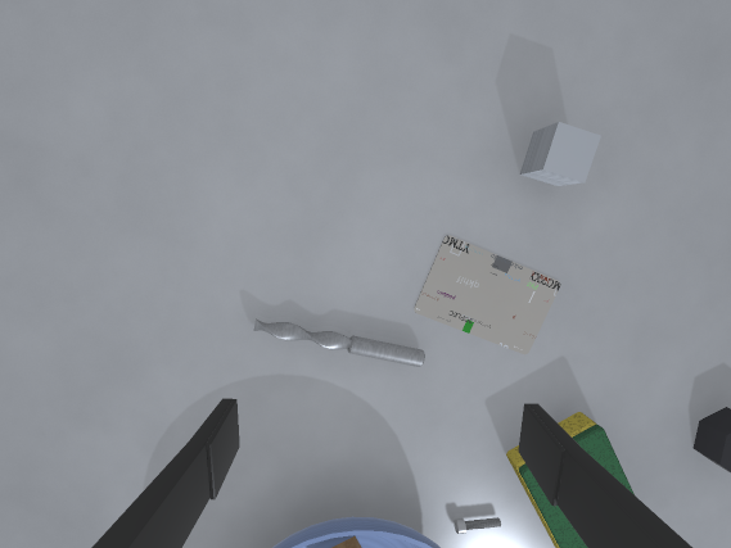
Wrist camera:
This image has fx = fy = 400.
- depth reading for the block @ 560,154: 23.0 cm
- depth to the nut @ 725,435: 27.8 cm
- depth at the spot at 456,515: 28.5 cm
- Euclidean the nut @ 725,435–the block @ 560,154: 22.9 cm
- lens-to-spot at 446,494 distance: 28.2 cm
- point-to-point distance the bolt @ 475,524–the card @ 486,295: 16.4 cm
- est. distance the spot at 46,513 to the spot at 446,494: 26.7 cm
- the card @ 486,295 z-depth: 26.4 cm
